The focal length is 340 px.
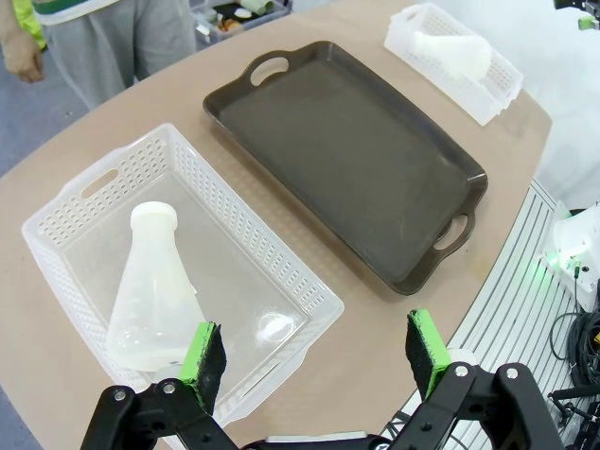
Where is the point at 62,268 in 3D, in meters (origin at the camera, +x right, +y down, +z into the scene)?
(-0.275, 0.049, 0.328)

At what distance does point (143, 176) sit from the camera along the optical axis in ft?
1.282

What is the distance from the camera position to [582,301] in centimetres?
64.3

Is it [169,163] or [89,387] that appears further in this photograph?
[169,163]

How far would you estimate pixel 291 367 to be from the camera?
0.290 metres

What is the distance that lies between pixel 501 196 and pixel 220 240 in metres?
0.477

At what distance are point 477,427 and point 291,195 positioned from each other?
54.6 cm

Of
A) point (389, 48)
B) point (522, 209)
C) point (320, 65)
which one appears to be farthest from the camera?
point (522, 209)

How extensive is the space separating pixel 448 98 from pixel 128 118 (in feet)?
1.909

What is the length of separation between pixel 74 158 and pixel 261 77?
1.036ft

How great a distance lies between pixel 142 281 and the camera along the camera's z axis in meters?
0.295

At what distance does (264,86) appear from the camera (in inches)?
20.27

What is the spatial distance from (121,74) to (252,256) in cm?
71.3

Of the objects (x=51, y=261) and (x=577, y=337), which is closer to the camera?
(x=51, y=261)

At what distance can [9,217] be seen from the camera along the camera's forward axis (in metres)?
0.347

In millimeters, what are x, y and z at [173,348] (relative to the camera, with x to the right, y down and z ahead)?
(-108, 105, 266)

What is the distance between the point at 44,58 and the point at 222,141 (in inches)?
83.59

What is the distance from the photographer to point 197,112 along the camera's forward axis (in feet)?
1.550

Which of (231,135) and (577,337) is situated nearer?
(231,135)

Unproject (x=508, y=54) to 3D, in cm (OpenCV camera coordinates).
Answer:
(89.1, -73.3, 114.2)

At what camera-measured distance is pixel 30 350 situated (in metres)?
0.295

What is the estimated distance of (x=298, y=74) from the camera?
54.3 cm

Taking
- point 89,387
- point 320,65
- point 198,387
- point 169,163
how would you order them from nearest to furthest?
1. point 198,387
2. point 89,387
3. point 169,163
4. point 320,65
